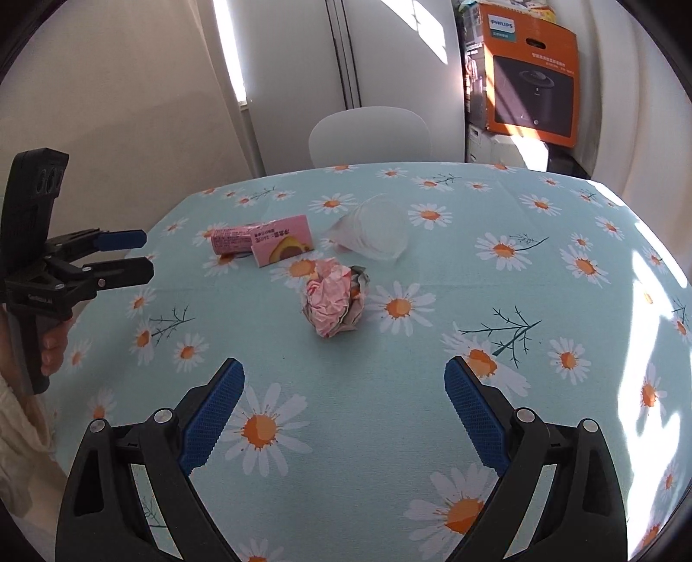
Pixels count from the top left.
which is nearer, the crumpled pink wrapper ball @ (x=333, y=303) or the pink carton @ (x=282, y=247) It looks like the crumpled pink wrapper ball is nearer.
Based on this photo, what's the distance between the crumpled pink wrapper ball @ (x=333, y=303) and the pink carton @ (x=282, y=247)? About 12.6 centimetres apart.
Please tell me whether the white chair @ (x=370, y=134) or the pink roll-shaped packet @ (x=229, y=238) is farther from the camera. It's the white chair.
